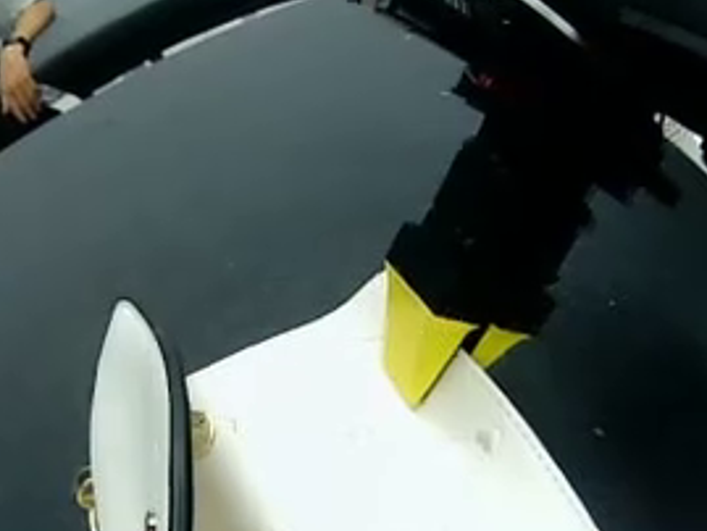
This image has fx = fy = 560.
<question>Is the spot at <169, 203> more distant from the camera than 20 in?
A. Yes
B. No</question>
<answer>B.</answer>
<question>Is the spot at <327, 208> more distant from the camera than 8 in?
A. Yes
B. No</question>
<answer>A.</answer>
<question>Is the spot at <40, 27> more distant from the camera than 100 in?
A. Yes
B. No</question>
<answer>B.</answer>
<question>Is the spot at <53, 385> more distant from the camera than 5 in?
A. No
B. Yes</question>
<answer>B.</answer>
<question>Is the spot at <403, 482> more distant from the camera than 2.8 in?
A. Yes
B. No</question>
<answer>A.</answer>
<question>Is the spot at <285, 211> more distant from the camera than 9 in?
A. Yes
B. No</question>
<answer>A.</answer>
